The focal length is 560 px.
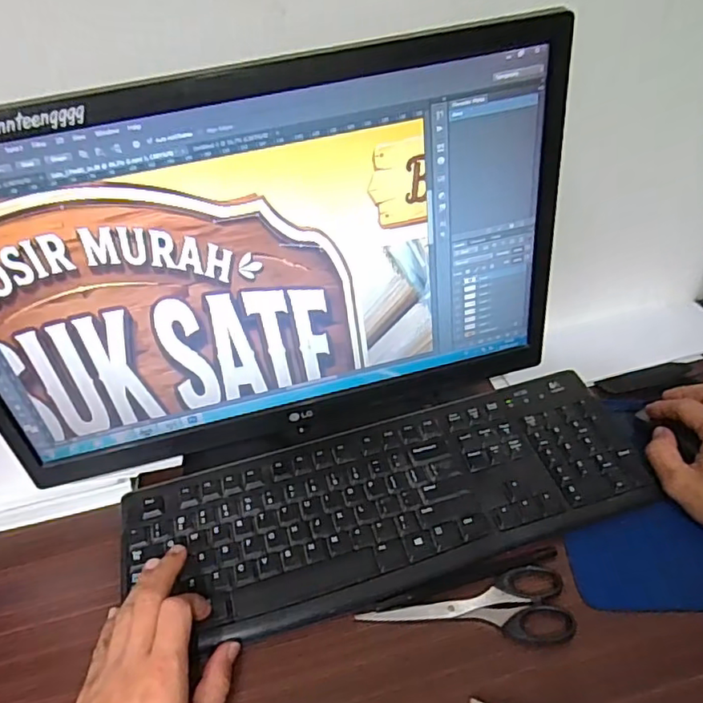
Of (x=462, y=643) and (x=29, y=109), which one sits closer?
(x=29, y=109)

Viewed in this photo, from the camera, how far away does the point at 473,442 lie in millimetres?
503

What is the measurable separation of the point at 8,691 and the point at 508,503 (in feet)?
1.342

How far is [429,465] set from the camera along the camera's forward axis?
48.7 cm

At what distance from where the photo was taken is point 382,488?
0.477 metres

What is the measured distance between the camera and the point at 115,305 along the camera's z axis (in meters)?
0.389

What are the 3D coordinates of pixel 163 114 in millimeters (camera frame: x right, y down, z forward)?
(-109, -137, 333)

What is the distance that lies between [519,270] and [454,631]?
0.909 feet

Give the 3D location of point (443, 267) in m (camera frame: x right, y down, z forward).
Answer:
(0.070, -0.064, 0.432)

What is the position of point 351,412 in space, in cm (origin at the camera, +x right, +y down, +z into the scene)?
(0.0, 6.3, 57.4)

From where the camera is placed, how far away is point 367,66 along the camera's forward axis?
1.134 ft

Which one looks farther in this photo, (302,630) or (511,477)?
(511,477)

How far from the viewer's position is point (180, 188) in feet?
1.160

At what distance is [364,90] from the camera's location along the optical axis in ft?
1.154

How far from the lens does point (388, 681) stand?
38.4 cm

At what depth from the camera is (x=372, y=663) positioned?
1.289ft

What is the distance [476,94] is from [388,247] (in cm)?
11.2

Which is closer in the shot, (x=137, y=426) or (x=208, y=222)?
(x=208, y=222)

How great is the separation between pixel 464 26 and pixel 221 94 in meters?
0.152

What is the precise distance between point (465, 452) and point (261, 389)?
0.616ft

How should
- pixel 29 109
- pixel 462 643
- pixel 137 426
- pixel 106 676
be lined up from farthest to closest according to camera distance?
pixel 137 426 → pixel 462 643 → pixel 106 676 → pixel 29 109

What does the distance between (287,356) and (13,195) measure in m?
0.207

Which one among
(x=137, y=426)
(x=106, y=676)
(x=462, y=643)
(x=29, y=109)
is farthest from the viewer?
(x=137, y=426)
